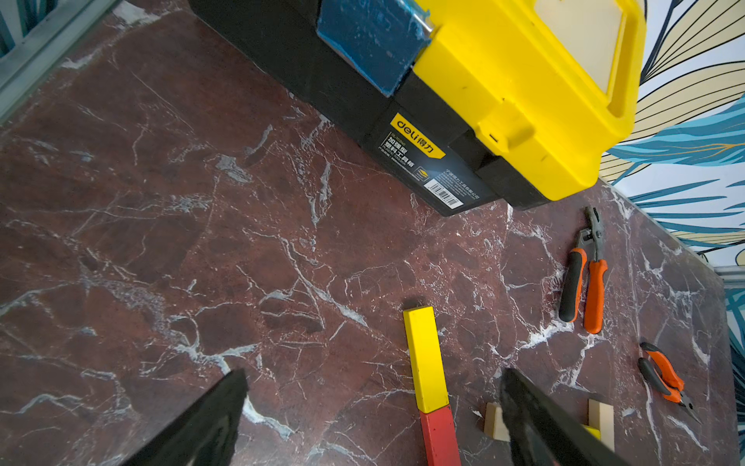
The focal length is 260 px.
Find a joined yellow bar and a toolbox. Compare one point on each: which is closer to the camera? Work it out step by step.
Joined yellow bar: at (428, 371), depth: about 25.9 cm
Toolbox: at (485, 94), depth: about 15.7 cm
Compare the depths: 15.7 < 25.9
Answer: toolbox
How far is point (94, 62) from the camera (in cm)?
21.4
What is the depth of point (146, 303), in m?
0.198
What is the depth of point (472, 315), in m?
0.311
